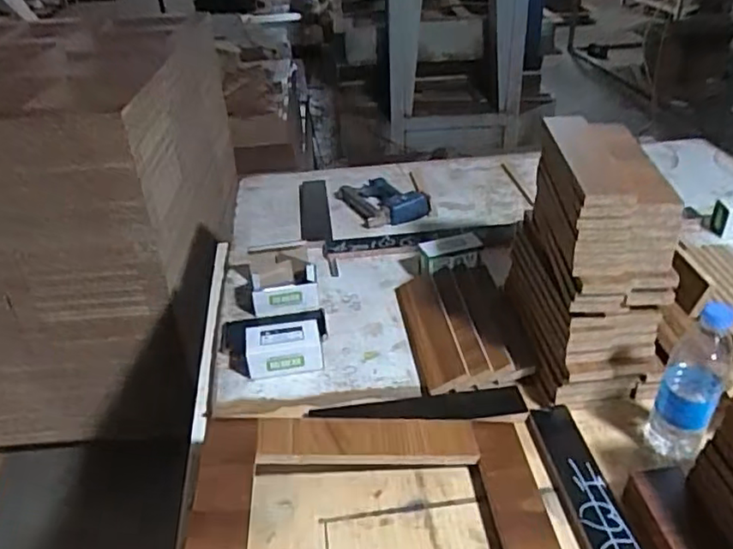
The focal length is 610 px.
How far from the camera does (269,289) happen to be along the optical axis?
1057 mm

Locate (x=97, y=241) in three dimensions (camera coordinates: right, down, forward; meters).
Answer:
(-0.638, -0.077, 1.470)

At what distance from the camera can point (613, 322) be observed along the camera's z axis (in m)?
0.801

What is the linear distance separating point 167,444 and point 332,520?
1344 millimetres

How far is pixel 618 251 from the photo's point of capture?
0.753 meters

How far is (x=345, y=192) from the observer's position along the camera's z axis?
4.704 feet

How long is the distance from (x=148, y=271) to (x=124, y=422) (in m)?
0.595

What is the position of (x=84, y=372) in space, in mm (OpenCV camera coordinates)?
(-790, 275, 1733)

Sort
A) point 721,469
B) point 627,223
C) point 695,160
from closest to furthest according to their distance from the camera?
point 721,469 → point 627,223 → point 695,160

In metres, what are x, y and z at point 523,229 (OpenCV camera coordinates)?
(0.260, -0.073, 1.009)

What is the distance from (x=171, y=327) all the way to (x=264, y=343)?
32.11 inches

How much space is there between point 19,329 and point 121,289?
12.13 inches

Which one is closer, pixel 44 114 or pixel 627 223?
pixel 627 223

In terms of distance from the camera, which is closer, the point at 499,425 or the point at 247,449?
the point at 247,449

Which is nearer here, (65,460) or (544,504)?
(544,504)

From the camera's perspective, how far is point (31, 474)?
190.5 centimetres

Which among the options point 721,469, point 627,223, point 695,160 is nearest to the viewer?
point 721,469

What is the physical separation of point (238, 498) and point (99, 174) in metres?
0.958

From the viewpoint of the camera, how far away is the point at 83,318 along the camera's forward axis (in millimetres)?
1595

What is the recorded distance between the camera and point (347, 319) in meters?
1.048

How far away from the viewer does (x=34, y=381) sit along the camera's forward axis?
1746mm

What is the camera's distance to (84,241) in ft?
4.818

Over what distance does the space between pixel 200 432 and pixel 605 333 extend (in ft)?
1.899
